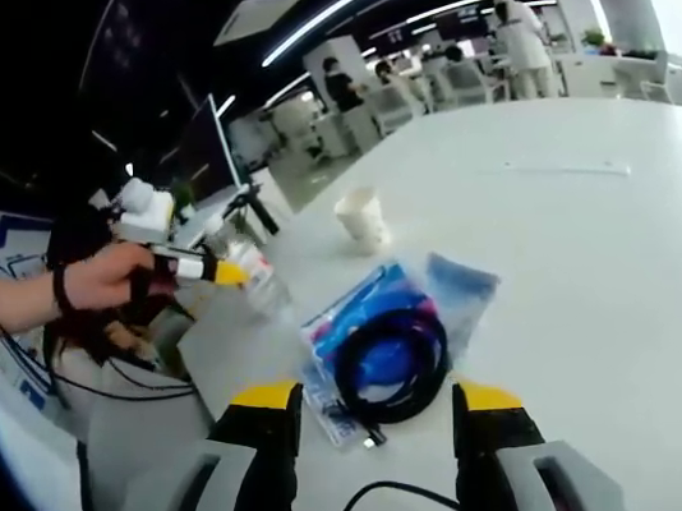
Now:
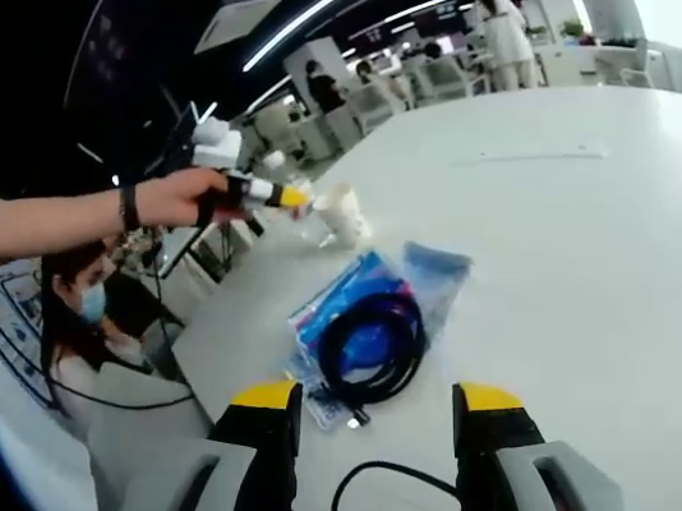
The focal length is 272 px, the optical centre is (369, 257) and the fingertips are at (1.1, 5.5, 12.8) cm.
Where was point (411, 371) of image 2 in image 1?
[432, 393]
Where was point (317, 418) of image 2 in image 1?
[330, 434]
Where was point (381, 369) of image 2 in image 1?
[400, 390]
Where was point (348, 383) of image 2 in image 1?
[364, 402]
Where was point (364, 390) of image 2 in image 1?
[381, 410]
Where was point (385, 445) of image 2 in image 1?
[400, 466]
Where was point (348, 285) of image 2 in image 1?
[367, 297]
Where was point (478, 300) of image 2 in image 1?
[503, 319]
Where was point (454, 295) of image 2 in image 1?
[479, 315]
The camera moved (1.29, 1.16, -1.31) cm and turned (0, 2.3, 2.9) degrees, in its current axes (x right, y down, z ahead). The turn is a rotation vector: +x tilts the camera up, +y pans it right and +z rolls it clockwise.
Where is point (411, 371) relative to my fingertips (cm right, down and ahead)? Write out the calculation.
Same point in image 1: (432, 393)
Lens distortion: too large to triangulate
Depth ≈ 20.4 cm
Right of the camera ≈ 3.4 cm
Down from the camera ≈ 9.3 cm
Offset = (right, down, depth) - fingertips = (3.4, 9.3, 20.4) - (1.1, 5.5, 12.8) = (2.3, 3.8, 7.6) cm
Between the fingers? no
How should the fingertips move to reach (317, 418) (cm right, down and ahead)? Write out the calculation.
Same point in image 1: (330, 434)
Lens distortion: too large to triangulate
Depth ≈ 20.7 cm
Right of the camera ≈ -4.7 cm
Down from the camera ≈ 14.3 cm
Offset = (right, down, depth) - fingertips = (-4.7, 14.3, 20.7) - (1.1, 5.5, 12.8) = (-5.8, 8.8, 7.9) cm
Between the fingers? no
